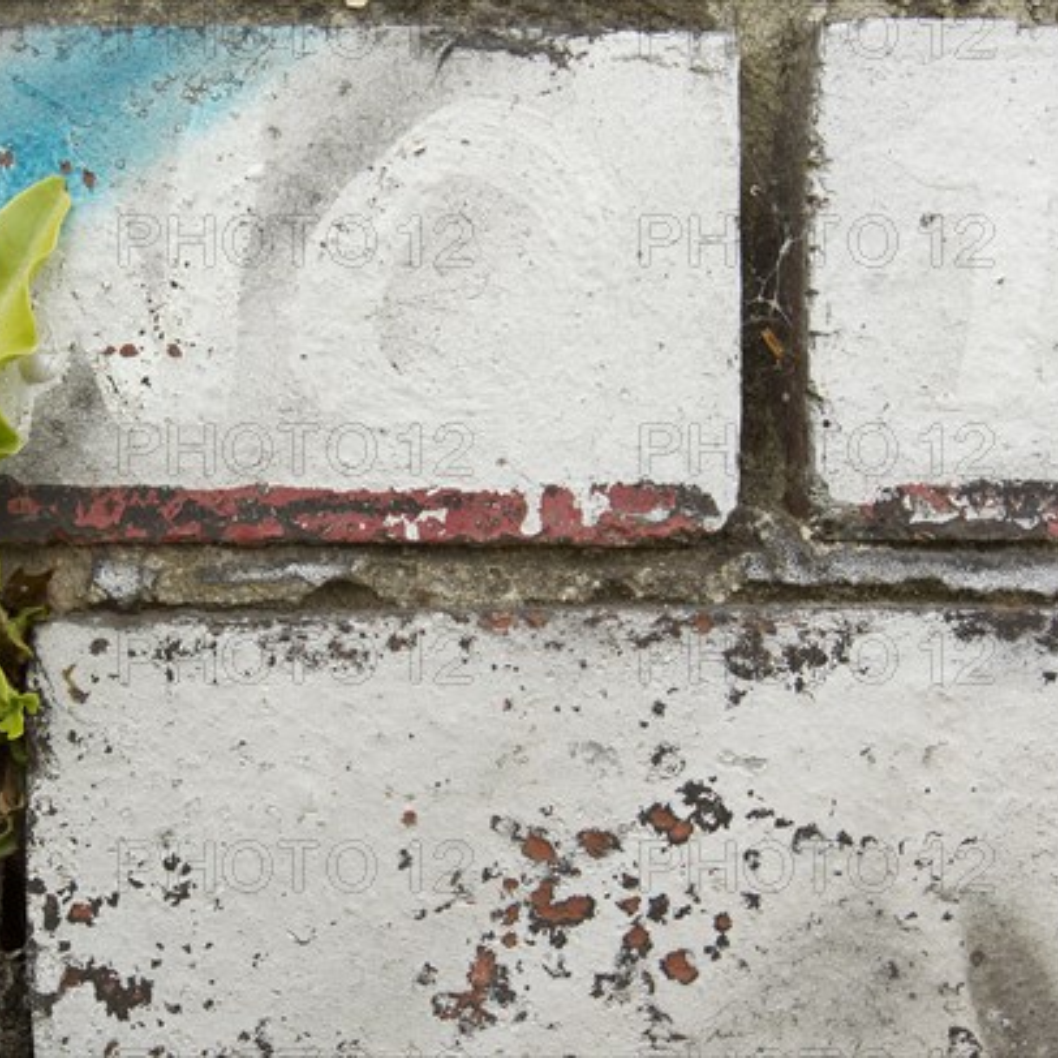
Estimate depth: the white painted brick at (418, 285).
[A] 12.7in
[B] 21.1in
[A]
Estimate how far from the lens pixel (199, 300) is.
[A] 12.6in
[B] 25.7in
[A]
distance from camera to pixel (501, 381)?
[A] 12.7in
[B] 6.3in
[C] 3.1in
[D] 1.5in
[A]
